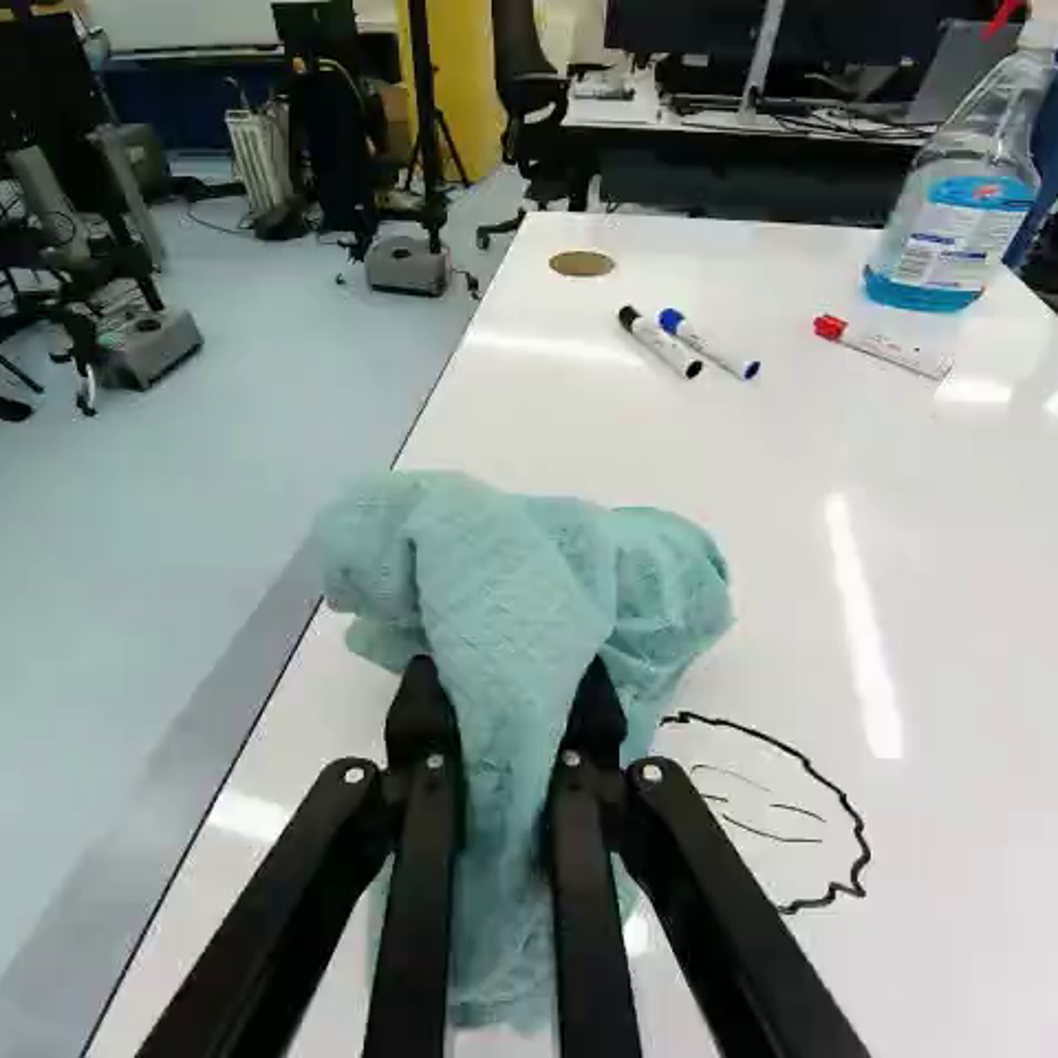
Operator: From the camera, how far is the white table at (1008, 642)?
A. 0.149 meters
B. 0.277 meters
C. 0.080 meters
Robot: B
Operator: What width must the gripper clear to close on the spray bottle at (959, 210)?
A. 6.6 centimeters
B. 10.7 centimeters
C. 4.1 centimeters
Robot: B
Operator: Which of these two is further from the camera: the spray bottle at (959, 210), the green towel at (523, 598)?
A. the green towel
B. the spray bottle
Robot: B
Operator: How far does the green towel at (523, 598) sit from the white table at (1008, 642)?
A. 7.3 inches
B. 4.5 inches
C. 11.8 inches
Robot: C
